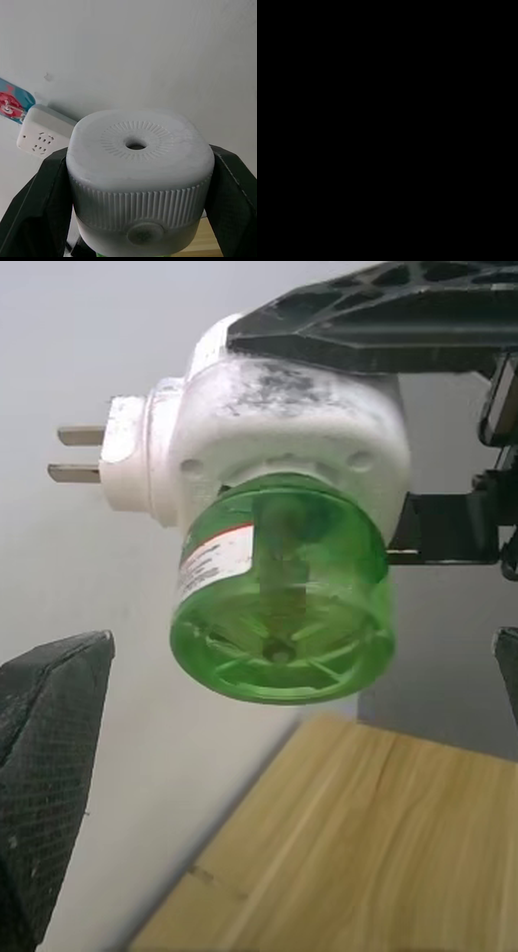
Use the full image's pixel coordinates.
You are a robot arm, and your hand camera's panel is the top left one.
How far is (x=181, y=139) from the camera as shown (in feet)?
0.279

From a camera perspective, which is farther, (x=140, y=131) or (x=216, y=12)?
(x=216, y=12)

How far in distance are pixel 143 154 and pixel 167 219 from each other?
0.077 ft

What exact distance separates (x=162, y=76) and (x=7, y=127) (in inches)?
9.66

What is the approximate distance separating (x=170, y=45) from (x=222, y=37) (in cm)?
4.4

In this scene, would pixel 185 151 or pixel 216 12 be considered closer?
pixel 185 151

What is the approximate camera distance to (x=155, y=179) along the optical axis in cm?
6.6

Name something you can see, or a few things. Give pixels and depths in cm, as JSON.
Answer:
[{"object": "heater", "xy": [138, 166], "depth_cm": 7.1}]

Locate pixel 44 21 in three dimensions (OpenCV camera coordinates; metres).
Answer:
(-0.082, -0.104, 0.196)

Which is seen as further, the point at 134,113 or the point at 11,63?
the point at 11,63

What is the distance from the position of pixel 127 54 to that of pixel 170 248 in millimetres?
177

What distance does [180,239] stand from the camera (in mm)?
79

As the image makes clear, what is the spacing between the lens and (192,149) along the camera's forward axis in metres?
0.078

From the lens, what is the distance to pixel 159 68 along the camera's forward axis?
0.700ft

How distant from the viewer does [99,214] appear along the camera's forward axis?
0.070 metres

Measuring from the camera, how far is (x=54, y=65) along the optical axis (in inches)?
8.96

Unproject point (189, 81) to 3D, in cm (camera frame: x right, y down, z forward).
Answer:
(6.3, -4.8, 21.8)

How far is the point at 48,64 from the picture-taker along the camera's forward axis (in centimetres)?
22.7
